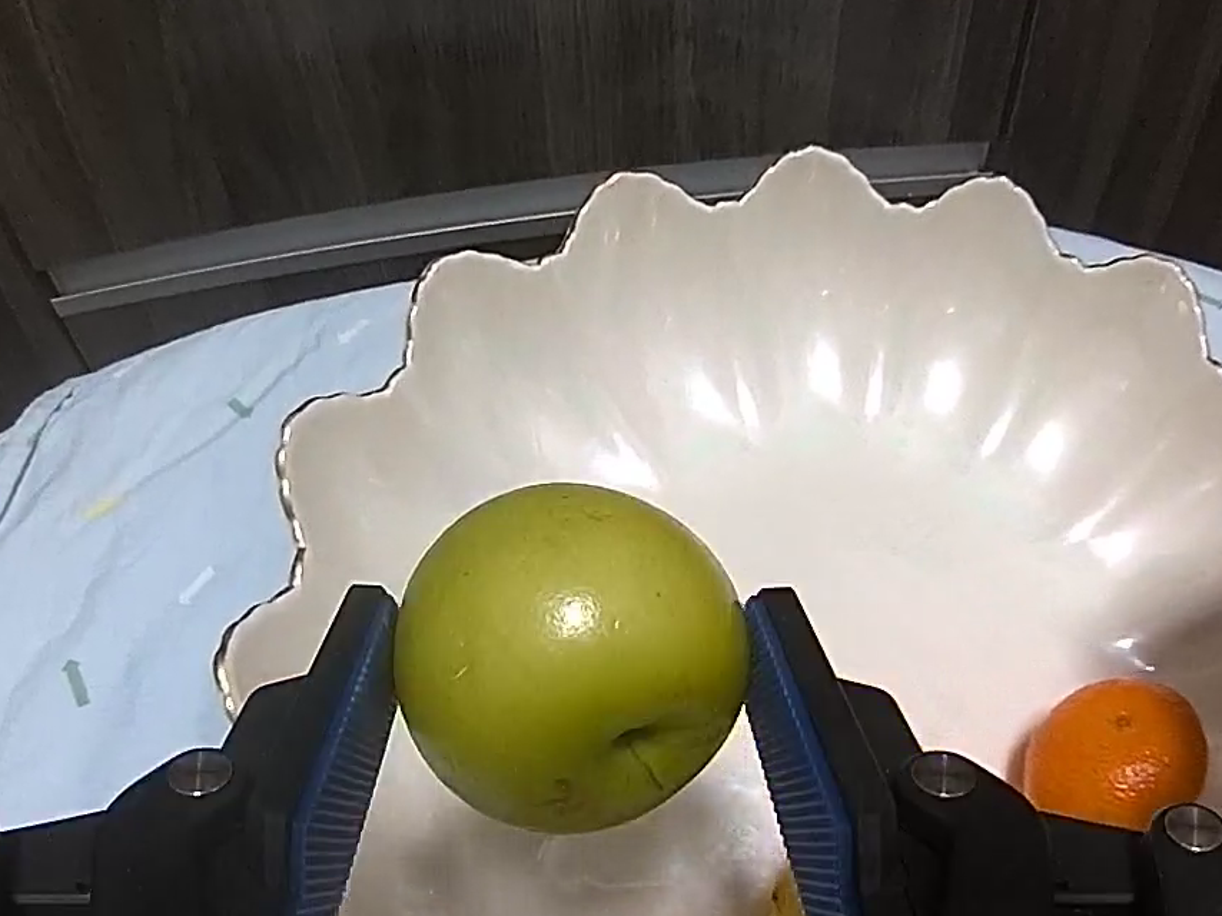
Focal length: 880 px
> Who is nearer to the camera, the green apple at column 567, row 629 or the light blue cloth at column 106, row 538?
The green apple
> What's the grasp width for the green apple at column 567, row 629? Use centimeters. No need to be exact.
Roughly 4 cm
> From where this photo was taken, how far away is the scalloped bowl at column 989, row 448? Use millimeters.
Roughly 252 mm
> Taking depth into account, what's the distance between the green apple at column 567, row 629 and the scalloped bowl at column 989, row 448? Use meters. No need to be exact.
Roughly 0.20 m
